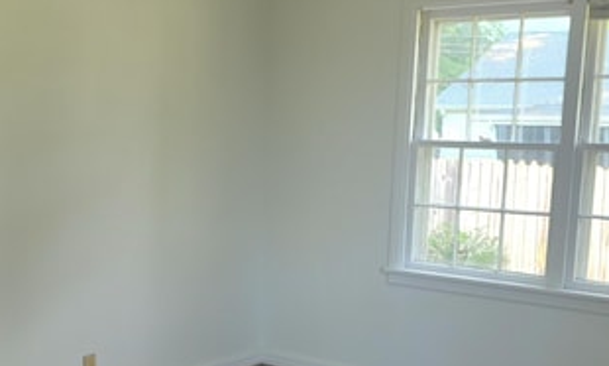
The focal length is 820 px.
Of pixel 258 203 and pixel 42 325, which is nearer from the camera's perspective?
pixel 42 325

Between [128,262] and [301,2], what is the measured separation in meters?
1.82

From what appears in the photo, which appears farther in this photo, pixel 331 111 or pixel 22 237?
pixel 331 111

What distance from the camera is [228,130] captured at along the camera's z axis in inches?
189

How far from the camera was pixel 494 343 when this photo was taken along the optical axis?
4.30 meters

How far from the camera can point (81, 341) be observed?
402 centimetres

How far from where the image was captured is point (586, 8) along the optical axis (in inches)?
158

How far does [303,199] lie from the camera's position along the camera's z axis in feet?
16.2

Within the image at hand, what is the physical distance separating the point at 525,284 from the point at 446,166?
0.77 meters

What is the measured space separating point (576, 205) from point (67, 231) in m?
2.47

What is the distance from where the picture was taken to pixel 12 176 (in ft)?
12.0

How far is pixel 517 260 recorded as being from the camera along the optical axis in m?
4.29

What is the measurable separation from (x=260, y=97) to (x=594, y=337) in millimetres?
2317

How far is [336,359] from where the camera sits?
191 inches

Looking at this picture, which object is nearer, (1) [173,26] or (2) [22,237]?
(2) [22,237]

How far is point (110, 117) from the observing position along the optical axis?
4.10 meters

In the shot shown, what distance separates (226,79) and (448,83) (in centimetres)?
125

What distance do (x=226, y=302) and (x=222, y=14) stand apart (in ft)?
5.44

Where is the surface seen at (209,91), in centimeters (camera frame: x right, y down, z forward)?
(-54, -51, 467)

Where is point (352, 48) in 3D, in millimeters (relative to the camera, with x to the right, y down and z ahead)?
(267, -747, 4721)

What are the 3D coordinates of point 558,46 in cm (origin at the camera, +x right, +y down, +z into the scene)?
(124, -66, 414)
